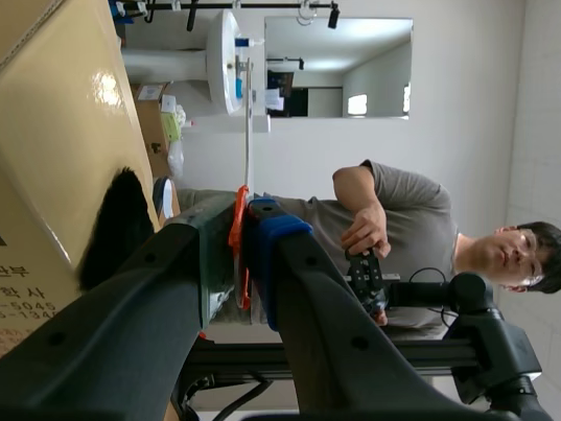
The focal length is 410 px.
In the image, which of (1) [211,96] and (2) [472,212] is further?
(2) [472,212]

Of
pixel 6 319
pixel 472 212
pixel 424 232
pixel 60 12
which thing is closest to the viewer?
pixel 60 12

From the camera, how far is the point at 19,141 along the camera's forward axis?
0.408ft

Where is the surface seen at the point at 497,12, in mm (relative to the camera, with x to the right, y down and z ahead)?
(1275, -1165, 2332)

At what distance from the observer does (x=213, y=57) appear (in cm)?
214.3

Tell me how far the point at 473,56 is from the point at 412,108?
463 mm

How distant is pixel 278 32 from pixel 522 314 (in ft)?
7.706

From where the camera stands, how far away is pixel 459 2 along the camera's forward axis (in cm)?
232.2

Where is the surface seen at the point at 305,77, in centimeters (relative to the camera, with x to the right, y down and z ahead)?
(17.0, -90.2, 275.0)

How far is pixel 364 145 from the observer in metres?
2.551

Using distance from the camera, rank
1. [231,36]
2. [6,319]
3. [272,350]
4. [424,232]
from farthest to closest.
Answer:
[231,36] > [424,232] > [272,350] > [6,319]

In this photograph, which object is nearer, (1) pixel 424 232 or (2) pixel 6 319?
(2) pixel 6 319

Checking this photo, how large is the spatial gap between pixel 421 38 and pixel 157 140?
5.380 feet

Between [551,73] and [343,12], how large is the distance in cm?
119.8

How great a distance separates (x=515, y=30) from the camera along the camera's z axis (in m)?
2.356

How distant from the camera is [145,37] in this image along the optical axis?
7.454ft

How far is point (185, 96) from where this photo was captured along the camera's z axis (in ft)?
7.772

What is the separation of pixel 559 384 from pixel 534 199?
41.26 inches

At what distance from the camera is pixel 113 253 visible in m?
0.200

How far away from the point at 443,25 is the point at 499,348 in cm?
209.9

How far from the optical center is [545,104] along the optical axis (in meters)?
2.225

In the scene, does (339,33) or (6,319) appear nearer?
(6,319)

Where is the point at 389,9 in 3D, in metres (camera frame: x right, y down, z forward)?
(0.637, -1.177, 2.345)
